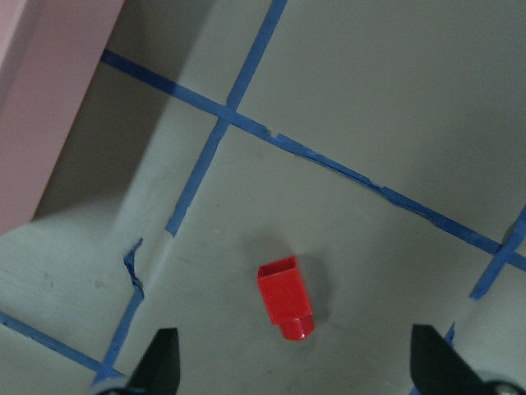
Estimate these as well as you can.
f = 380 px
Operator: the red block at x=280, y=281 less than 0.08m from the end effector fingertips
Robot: no
